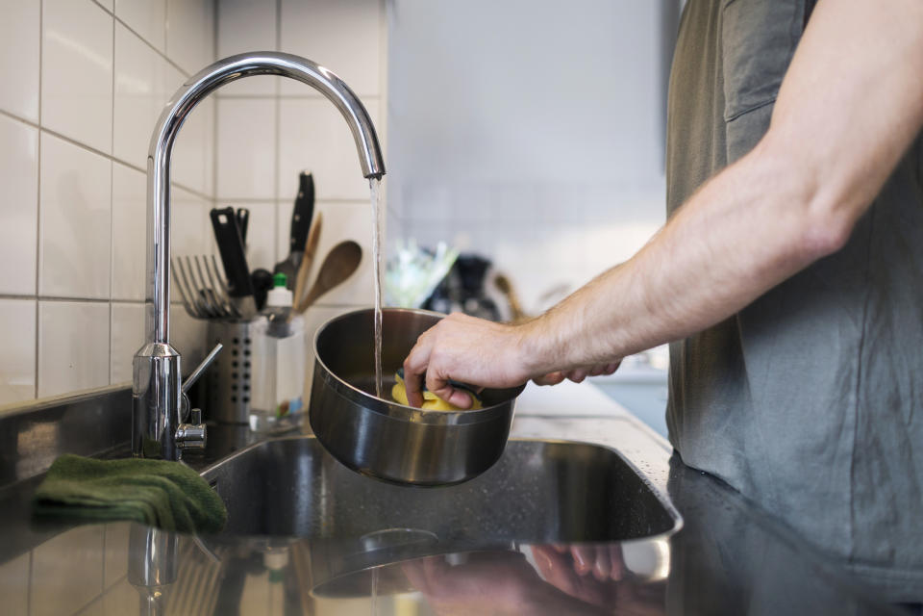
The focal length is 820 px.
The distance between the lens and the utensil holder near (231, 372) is 96.0 centimetres.
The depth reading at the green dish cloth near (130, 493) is 57.9 centimetres.
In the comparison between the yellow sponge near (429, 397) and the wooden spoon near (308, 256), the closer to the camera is the yellow sponge.
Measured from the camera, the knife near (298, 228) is 102.7 centimetres away.
